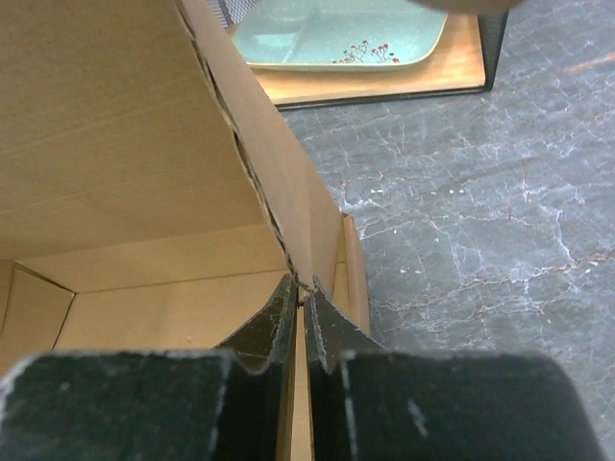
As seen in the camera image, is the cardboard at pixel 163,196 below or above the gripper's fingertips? above
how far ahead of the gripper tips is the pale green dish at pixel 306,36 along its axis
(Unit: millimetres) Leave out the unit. 333
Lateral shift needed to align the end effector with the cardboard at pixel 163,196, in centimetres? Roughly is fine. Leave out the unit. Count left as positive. +7
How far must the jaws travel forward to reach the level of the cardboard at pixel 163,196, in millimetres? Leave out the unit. 58
